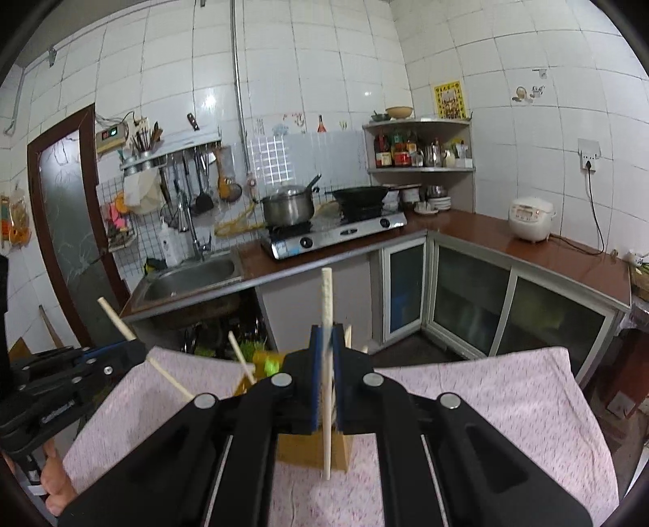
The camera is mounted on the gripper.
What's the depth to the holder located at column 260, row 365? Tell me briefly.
Maybe 30.5 cm.
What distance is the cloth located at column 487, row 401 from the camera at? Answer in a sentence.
The cloth located at column 487, row 401 sits about 32.2 cm away.
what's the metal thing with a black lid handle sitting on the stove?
a cooking pot
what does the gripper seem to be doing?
it seems to be handling pale wooden sticks over a table.
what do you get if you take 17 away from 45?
28
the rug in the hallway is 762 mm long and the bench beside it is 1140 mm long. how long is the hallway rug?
the hallway rug is 762 mm long.
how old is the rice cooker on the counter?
can't tell from the photo
